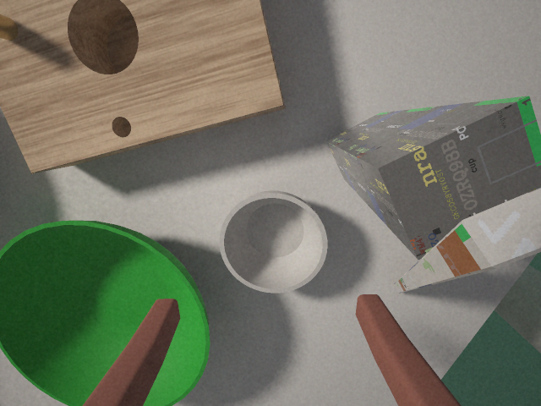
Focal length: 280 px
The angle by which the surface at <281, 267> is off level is 55 degrees.
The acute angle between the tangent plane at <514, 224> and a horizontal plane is 37 degrees.
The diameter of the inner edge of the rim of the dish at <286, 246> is 3 inches.
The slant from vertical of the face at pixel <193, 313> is 47 degrees.
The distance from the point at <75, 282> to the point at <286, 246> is 7 inches.
